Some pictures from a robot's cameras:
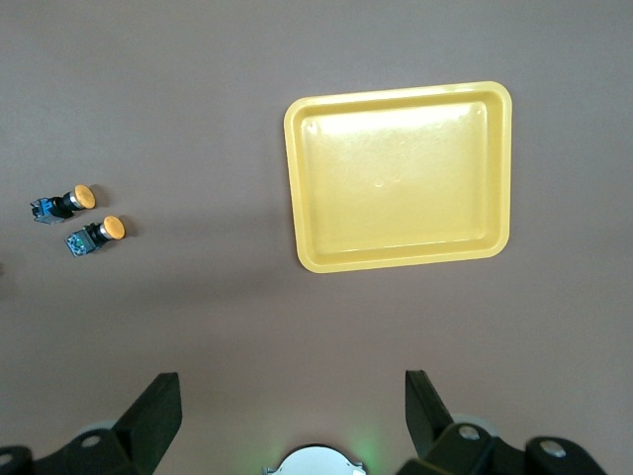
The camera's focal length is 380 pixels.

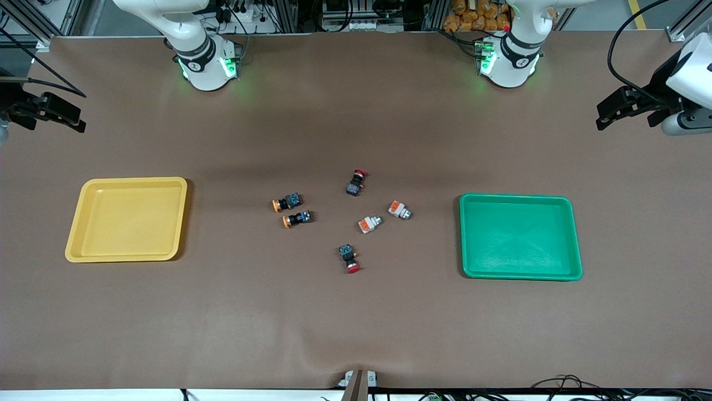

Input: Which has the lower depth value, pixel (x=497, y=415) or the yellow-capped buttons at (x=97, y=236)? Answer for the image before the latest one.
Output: yellow-capped buttons at (x=97, y=236)
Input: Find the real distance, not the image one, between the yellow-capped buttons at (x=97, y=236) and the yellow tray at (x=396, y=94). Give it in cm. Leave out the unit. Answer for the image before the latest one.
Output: 49.7
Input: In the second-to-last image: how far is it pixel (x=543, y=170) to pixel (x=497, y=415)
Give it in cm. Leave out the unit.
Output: 44.3
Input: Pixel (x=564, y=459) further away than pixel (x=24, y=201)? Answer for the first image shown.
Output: No
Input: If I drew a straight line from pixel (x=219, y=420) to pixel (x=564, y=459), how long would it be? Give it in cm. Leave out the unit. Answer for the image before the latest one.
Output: 70.5
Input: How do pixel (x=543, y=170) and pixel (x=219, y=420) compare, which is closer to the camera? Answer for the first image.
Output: pixel (x=543, y=170)
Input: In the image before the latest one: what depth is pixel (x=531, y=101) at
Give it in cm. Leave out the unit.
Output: 57.2
